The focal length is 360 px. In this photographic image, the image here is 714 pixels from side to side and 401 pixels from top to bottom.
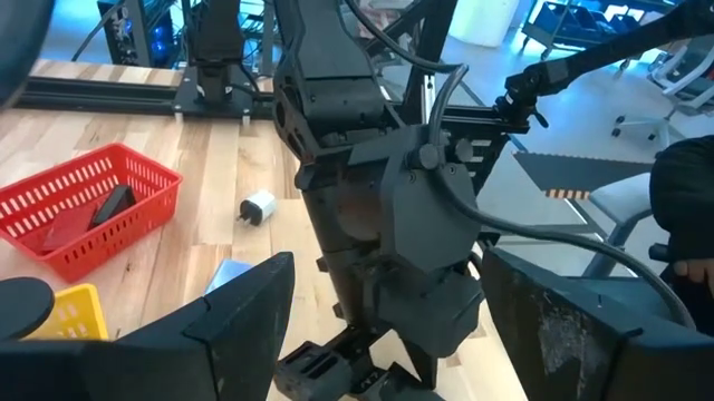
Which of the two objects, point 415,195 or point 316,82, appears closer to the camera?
point 415,195

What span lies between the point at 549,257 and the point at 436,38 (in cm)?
149.6

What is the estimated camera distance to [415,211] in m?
0.183

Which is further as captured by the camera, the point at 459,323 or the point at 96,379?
the point at 459,323

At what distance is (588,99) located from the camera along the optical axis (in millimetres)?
3608

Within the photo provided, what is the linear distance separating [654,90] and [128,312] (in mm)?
5454

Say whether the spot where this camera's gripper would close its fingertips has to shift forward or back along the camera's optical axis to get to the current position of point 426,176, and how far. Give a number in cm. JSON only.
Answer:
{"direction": "forward", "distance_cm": 7.5}

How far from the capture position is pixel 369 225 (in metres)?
0.203

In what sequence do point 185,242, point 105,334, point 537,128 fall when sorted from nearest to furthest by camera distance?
point 105,334 → point 185,242 → point 537,128

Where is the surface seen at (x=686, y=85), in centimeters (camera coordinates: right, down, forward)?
(289.4, -105.2, 316.3)

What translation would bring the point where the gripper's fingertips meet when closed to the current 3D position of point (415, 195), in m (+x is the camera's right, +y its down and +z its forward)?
(0.018, -0.023, 0.073)

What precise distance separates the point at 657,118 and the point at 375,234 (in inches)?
164.24

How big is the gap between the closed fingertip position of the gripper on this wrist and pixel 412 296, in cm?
13.2

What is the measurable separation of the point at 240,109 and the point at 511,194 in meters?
1.846

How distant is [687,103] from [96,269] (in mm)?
4396

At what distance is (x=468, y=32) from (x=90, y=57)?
3331mm

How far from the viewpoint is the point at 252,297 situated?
74mm

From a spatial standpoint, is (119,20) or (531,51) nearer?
(119,20)

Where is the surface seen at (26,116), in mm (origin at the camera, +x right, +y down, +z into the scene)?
(-497, -131, 534)

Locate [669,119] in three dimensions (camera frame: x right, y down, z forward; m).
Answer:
(2.905, -0.789, 3.342)

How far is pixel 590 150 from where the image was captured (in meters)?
2.728

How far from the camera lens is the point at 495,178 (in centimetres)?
219.6

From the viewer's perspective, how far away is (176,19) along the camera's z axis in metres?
2.441

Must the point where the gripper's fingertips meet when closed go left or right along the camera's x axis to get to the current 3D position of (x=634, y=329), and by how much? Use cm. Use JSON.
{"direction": "right", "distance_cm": 3.6}

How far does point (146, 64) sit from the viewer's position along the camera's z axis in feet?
5.857

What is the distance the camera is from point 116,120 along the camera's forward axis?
563 mm

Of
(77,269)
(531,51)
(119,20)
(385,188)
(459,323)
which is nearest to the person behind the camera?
(385,188)
